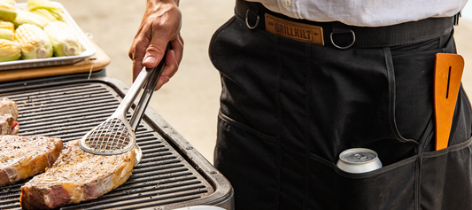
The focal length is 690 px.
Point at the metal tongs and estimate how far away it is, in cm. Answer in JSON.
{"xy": [118, 121], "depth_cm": 105.6}
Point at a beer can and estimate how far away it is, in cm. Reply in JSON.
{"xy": [359, 160], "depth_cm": 109.8}
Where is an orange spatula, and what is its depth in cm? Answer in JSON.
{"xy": [445, 94], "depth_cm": 109.0}
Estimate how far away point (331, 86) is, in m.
1.106
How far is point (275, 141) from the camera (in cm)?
120.4
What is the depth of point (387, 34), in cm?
105.8
